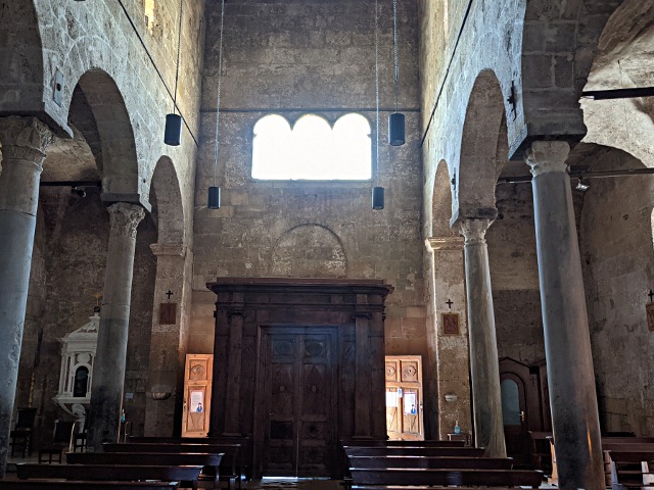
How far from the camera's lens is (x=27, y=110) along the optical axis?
7.06 meters

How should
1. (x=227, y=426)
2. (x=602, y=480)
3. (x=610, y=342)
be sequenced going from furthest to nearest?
1. (x=610, y=342)
2. (x=227, y=426)
3. (x=602, y=480)

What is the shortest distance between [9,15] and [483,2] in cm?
594

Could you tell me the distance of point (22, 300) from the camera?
6871mm

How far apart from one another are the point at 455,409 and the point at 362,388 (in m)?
3.27

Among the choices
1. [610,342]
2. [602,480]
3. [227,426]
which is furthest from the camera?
[610,342]

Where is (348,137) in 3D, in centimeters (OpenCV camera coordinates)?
(55, -273, 1651)

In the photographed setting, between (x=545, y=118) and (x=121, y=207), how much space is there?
6.83 m

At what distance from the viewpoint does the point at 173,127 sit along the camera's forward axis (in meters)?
10.6

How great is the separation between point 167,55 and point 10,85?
20.3ft

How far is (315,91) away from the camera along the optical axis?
16.5 meters

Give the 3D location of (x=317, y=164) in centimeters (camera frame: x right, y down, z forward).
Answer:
(-25, -202, 1642)

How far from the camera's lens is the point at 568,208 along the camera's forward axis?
22.5 ft

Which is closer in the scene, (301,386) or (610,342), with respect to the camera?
(301,386)

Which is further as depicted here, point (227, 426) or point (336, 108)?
point (336, 108)

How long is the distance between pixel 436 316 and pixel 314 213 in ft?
13.4

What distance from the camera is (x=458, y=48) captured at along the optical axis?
1089 cm

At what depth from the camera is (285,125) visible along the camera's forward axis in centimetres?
1658

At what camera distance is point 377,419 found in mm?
10946

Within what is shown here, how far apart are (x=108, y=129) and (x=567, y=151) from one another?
7.12m

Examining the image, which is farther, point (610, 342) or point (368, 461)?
point (610, 342)

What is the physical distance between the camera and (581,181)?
49.7 ft

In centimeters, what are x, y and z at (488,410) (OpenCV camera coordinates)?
(249, 255, 1008)
